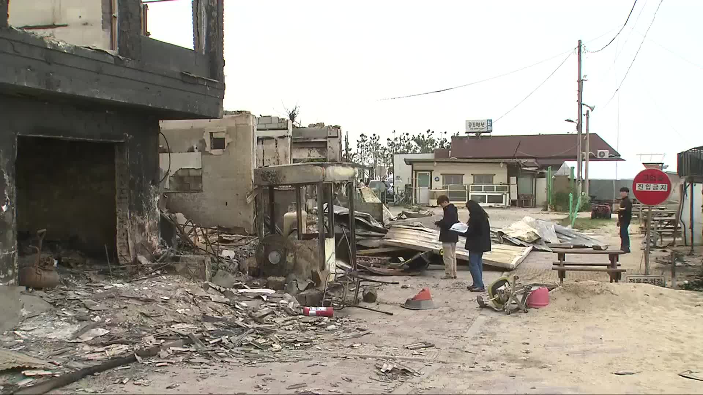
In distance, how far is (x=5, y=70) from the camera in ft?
22.7

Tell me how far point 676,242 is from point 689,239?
0.94 m

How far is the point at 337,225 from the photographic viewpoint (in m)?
14.2

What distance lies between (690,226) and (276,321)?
14.3 m

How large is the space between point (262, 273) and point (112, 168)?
316cm

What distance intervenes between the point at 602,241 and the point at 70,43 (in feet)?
54.7

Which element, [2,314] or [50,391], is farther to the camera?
[2,314]

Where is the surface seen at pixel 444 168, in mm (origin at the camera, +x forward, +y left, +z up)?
(41500, -6362, 1987)

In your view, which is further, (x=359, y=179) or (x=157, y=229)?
(x=359, y=179)

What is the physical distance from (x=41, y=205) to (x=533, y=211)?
97.8ft

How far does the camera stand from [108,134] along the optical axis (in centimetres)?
917

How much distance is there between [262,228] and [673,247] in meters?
12.9

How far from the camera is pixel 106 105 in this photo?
888cm

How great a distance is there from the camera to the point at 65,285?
8.29 m

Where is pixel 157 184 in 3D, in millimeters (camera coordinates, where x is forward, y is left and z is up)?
(10383, 3305, 222)

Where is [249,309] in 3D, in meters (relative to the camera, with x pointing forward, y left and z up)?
(8.57, 1.43, -1.59)

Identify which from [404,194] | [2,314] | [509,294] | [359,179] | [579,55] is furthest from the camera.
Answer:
[404,194]

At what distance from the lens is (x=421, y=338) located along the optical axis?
306 inches

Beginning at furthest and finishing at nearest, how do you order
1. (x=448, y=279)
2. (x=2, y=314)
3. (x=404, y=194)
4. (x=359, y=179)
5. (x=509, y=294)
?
1. (x=404, y=194)
2. (x=359, y=179)
3. (x=448, y=279)
4. (x=509, y=294)
5. (x=2, y=314)

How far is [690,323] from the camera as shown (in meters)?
8.13

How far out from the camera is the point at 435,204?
3944 cm

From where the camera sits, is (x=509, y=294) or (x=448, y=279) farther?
(x=448, y=279)

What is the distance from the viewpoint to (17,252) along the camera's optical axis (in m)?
8.21
